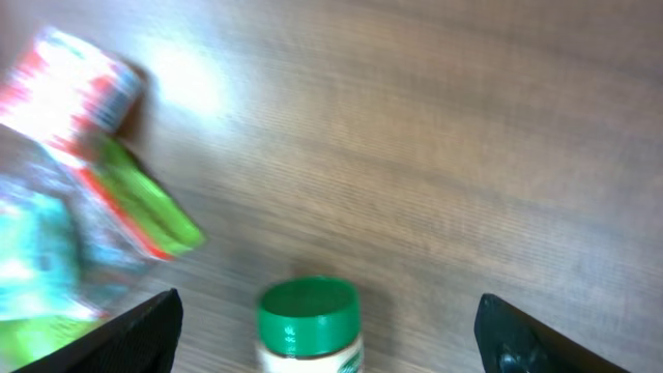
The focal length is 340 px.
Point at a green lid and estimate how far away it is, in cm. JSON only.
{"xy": [309, 319], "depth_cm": 18.5}
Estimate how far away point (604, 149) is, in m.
0.22
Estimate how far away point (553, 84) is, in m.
0.22
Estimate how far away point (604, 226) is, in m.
0.23
